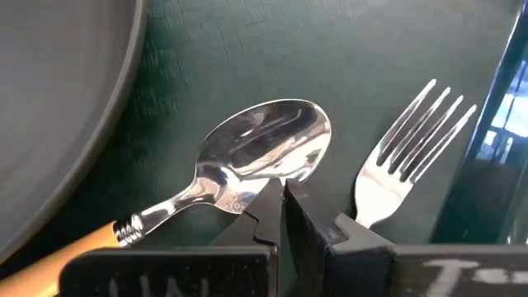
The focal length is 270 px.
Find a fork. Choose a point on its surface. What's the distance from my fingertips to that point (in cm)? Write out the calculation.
Where the fingertips would meet: pixel (289, 194), depth ~ 10.9 cm
Fork: pixel (385, 181), depth ~ 12.9 cm
Forward = object depth - fingertip depth = 12.9 - 10.9 = 2.0 cm
Right of the fingertips ~ 4.8 cm
Down from the fingertips ~ -0.3 cm
Straight-line distance = sqrt(forward**2 + right**2 + down**2) = sqrt(2.0**2 + 4.8**2 + (-0.3)**2) = 5.2 cm
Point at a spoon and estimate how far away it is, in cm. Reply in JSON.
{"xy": [268, 143], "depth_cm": 12.7}
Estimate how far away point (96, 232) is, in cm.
11.5
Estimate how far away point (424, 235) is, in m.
0.126
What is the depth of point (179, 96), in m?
0.135
